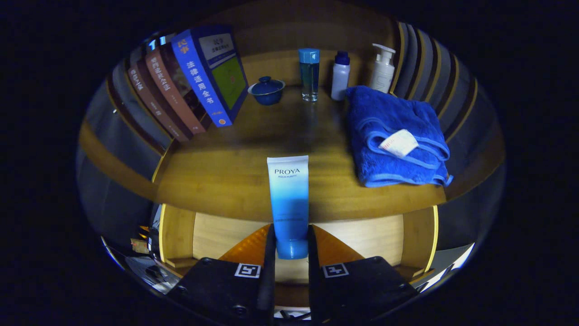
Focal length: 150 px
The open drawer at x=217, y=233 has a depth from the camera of 27.2 cm.
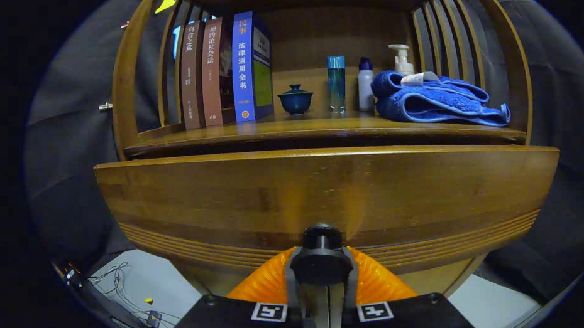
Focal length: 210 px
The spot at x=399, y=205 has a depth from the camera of 12.8 cm.
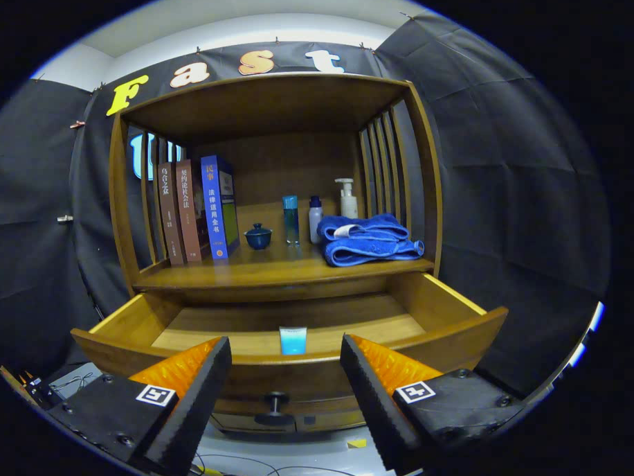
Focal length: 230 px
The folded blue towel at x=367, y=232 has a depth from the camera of 40.6 cm.
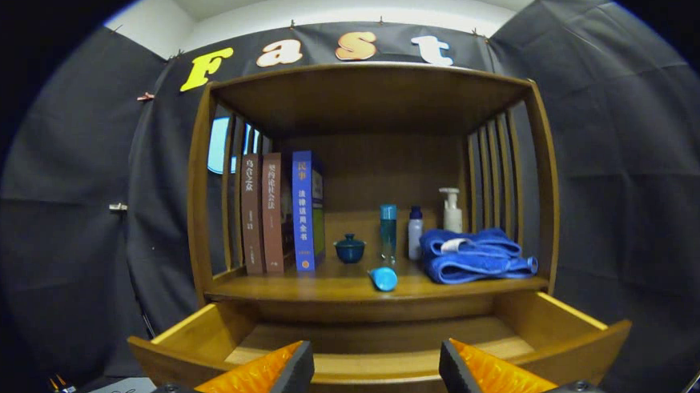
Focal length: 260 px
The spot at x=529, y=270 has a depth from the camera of 32.9 cm.
